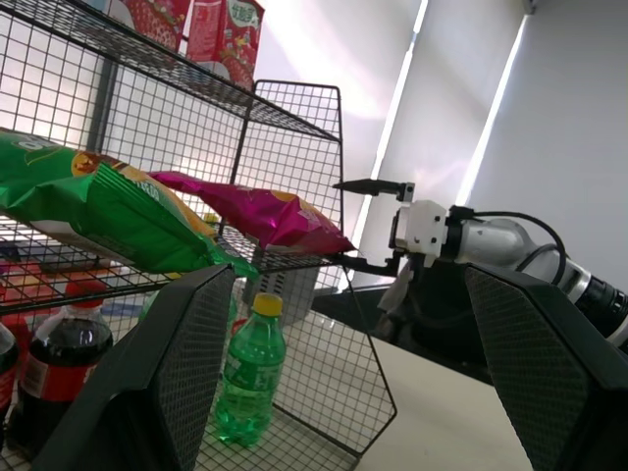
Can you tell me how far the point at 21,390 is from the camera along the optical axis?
0.978ft

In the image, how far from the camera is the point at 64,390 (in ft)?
0.986

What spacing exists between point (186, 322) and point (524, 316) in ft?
0.215

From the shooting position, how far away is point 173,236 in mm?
199

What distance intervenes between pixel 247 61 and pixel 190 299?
1.238ft

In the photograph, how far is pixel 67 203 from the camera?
6.22 inches

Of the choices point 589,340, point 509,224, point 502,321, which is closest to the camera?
point 589,340

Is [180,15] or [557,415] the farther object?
[180,15]

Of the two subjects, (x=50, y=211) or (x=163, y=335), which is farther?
(x=50, y=211)

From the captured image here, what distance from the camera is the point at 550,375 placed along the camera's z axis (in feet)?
0.221

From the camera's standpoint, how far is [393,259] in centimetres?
41.5

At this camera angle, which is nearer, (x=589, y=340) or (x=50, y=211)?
(x=589, y=340)

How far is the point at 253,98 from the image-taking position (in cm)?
38.7

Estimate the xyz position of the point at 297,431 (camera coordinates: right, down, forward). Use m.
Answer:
(-0.016, 0.224, 0.446)

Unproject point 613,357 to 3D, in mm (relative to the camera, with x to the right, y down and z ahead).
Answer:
(48, 19, 60)

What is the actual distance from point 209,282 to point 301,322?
0.708 metres

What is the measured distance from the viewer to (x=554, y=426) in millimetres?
67

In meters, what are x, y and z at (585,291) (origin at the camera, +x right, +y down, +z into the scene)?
(0.279, 0.053, 0.385)

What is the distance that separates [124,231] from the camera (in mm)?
178

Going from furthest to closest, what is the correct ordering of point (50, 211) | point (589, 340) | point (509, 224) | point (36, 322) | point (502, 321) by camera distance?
point (509, 224) > point (36, 322) > point (50, 211) > point (502, 321) > point (589, 340)

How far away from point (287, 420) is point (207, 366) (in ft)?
1.397

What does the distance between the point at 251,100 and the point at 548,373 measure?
1.257 feet
